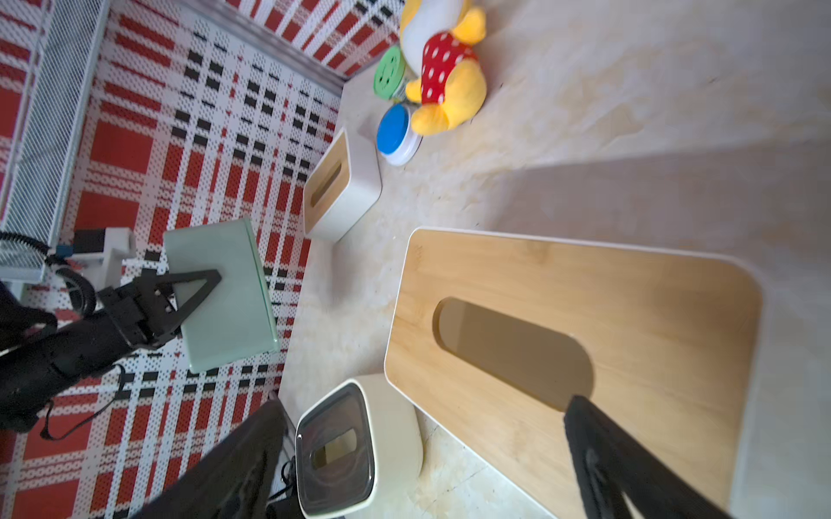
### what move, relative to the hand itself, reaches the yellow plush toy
1.0 inches to the right, 6.3 inches up, 13.8 inches forward

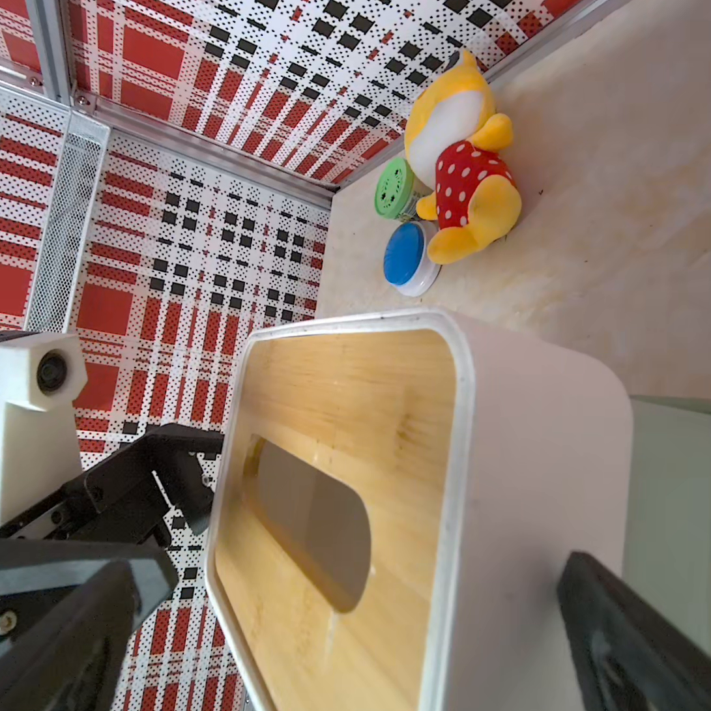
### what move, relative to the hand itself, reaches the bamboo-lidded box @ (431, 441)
0.8 inches to the right, 1.0 inches up, 0.6 inches forward

